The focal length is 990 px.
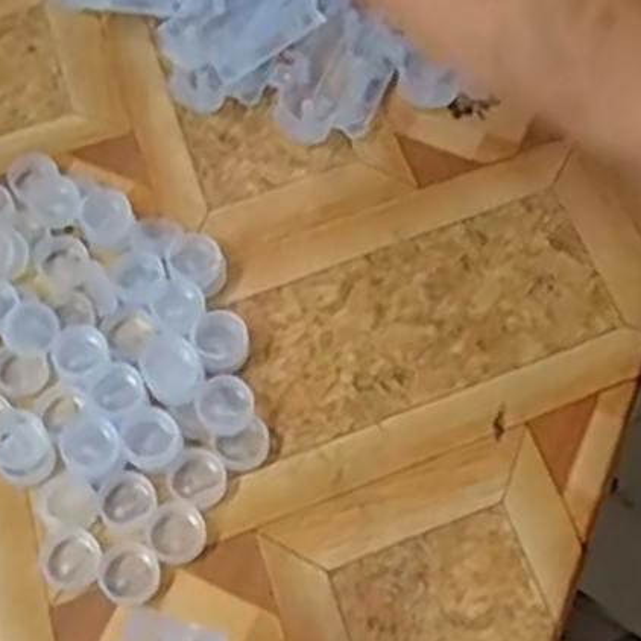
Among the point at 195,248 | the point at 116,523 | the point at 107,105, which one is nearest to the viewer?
the point at 116,523

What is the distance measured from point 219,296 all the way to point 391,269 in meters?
0.07

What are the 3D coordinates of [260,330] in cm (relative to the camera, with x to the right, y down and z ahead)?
(-2.3, 0.4, 37.1)

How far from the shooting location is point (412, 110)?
1.392 feet

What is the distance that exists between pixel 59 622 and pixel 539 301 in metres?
0.21

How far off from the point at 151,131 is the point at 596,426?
0.21m

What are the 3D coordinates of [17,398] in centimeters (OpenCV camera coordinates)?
(-11.1, 2.9, 35.3)

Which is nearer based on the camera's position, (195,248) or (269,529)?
(269,529)

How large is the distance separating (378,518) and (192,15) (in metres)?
0.23

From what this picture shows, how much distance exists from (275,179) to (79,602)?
0.610ft

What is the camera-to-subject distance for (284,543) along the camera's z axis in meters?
0.33

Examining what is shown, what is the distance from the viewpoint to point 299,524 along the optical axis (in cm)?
33.2

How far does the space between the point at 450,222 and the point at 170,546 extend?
170 millimetres

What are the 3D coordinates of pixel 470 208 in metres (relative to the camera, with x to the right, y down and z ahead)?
(0.059, -0.044, 0.403)

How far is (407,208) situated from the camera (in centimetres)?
40.3

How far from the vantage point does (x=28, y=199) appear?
389 mm

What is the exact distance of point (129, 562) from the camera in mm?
327

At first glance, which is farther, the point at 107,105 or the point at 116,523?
the point at 107,105

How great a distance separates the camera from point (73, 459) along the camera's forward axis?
33.4cm

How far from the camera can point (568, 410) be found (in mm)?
358

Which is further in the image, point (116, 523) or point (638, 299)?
point (638, 299)

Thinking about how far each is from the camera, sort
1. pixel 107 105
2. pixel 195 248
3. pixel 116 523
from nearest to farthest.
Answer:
pixel 116 523 → pixel 195 248 → pixel 107 105

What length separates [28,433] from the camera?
33.7cm
